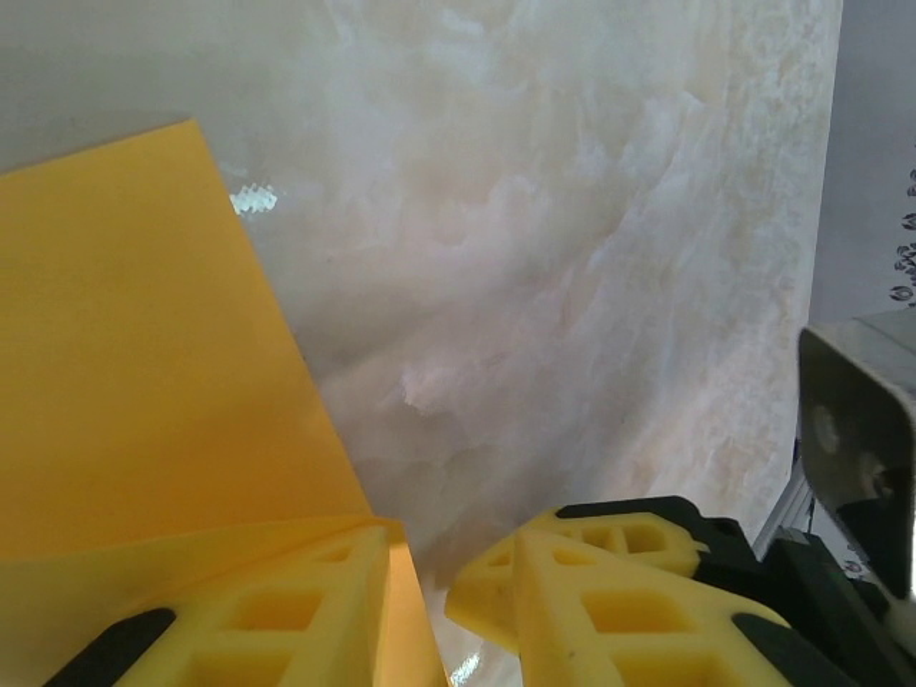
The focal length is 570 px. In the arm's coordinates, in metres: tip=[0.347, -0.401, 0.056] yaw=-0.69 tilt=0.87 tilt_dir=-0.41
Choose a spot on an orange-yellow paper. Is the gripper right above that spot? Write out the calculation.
Orange-yellow paper: at (166, 428)
Where the gripper would land: (319, 483)
Gap right in the image ≈ -0.029 m
Gap up in the image ≈ 0.020 m
Image right, in the arm's axes = (cos(yaw), sin(yaw)) = (cos(-0.69), sin(-0.69)) = (0.771, -0.637)
Image up, in the arm's axes = (-sin(yaw), cos(yaw)) = (0.637, 0.771)
Move = gap right × image right + gap up × image up = -0.029 × (0.771, -0.637) + 0.020 × (0.637, 0.771) = (-0.010, 0.034) m
Goal = tip + move = (0.347, -0.401) + (-0.010, 0.034) = (0.337, -0.367) m
Distance to move = √((-0.010)² + 0.034²) = 0.035 m
Lined up (within 0.02 m)? 0.035 ≥ 0.02, so no
